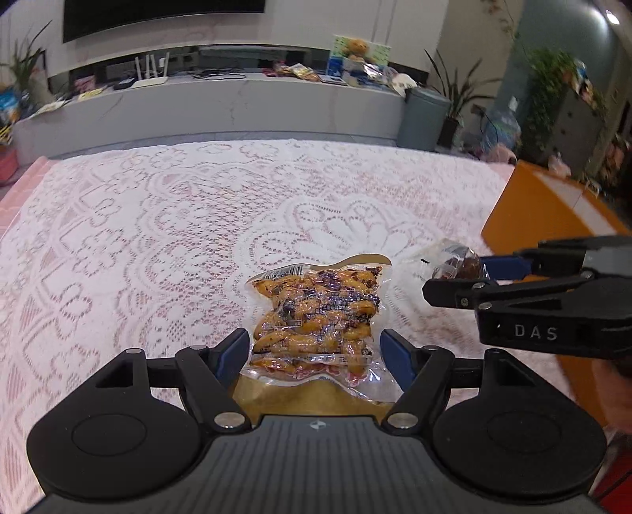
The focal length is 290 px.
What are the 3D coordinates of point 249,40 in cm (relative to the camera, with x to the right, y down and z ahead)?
(-38.4, -126.5, 127.2)

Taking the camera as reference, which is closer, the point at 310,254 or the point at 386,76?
the point at 310,254

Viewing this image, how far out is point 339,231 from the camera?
29.9 cm

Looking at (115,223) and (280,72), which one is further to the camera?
(280,72)

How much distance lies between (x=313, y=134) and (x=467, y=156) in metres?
1.128

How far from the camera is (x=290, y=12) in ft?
3.916

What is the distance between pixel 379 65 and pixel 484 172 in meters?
1.442

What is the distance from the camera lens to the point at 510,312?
0.329 ft

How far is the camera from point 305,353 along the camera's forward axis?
0.132 meters

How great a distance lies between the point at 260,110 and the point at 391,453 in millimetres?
1628

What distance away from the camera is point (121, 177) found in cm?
32.3

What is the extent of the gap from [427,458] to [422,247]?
0.915 feet

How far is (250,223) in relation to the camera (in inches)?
11.35

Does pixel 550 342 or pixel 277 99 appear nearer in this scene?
pixel 550 342

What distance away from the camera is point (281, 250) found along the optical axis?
0.268m

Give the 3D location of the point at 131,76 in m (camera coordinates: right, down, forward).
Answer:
(-1.053, -1.069, 1.166)

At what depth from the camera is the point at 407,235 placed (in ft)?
1.034

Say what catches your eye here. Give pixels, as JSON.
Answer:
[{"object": "lace-covered bench", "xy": [158, 237]}]
